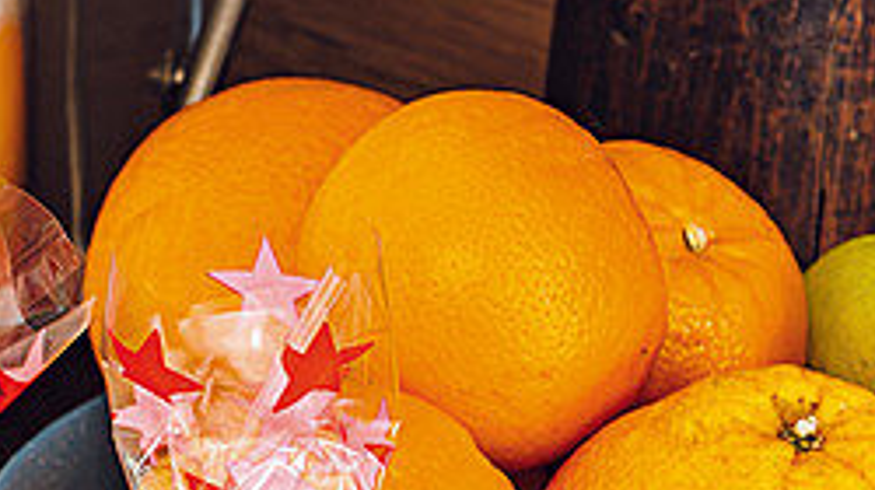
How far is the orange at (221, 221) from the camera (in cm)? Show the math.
Edges: (86, 266), (395, 109)
True size ≈ 8.5 cm
Apparent size = √((395 − 86)² + (266 − 109)²) = 347 px
Focal length ≈ 3340 px
Distance = focal length × true size ÷ apparent size = 3340 × 8.5 ÷ 347 = 81.8 cm
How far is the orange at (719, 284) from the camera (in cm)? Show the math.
Edges: (624, 139), (661, 398)
True size ≈ 6.5 cm
Apparent size = √((661 − 624)² + (398 − 139)²) = 262 px
Distance = focal length × true size ÷ apparent size = 3340 × 6.5 ÷ 262 = 82.9 cm
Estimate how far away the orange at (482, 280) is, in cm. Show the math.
Edges: (379, 120), (621, 409)
True size ≈ 8.6 cm
Apparent size = √((621 − 379)² + (409 − 120)²) = 377 px
Distance = focal length × true size ÷ apparent size = 3340 × 8.6 ÷ 377 = 76.2 cm
